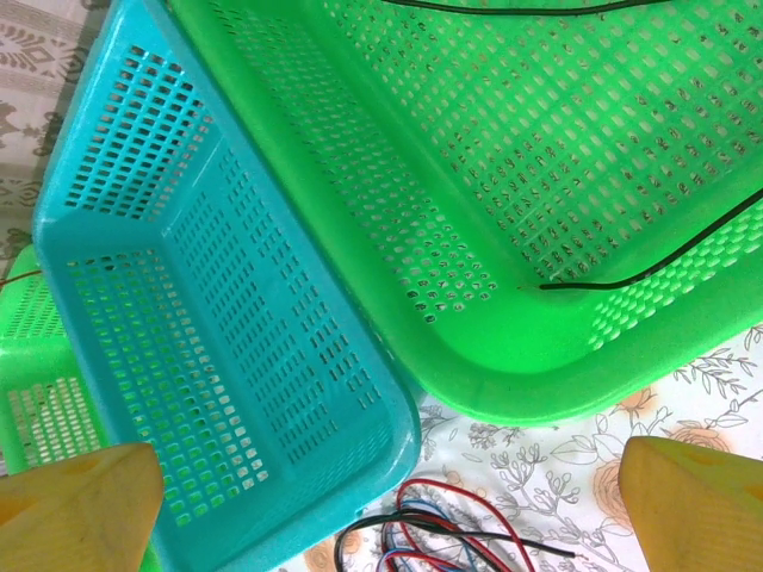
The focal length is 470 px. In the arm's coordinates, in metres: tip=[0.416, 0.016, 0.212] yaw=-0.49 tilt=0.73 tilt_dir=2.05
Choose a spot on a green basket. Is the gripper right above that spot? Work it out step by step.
Green basket: pixel (470, 161)
Spot straight below the gripper: (553, 364)
Error right in the picture ≈ -0.072 m
Error up in the picture ≈ 0.101 m
Picture right, in the arm's axes = (cos(yaw), sin(yaw)) = (cos(-0.49), sin(-0.49)) = (0.882, -0.471)
Picture up, in the arm's axes = (-sin(yaw), cos(yaw)) = (0.471, 0.882)
Move = error right × picture right + error up × picture up = -0.072 × (0.882, -0.471) + 0.101 × (0.471, 0.882) = (-0.016, 0.123) m
Target = tip + move = (0.416, 0.016) + (-0.016, 0.123) = (0.400, 0.139) m
Distance to move = √((-0.016)² + 0.123²) = 0.124 m
Lined up (within 0.02 m)? 0.124 ≥ 0.02, so no
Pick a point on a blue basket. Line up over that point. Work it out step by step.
Blue basket: pixel (227, 352)
Spot straight below the gripper: (553, 364)
Error right in the picture ≈ -0.317 m
Error up in the picture ≈ -0.039 m (measured parallel to the ground, though from here the point appears above the landing spot)
Picture right, in the arm's axes = (cos(yaw), sin(yaw)) = (cos(-0.49), sin(-0.49)) = (0.882, -0.471)
Picture up, in the arm's axes = (-sin(yaw), cos(yaw)) = (0.471, 0.882)
Move = error right × picture right + error up × picture up = -0.317 × (0.882, -0.471) + (-0.039) × (0.471, 0.882) = (-0.298, 0.115) m
Target = tip + move = (0.416, 0.016) + (-0.298, 0.115) = (0.118, 0.131) m
Distance to move = √((-0.298)² + 0.115²) = 0.319 m
Already lined up (within 0.02 m)? 0.319 ≥ 0.02, so no
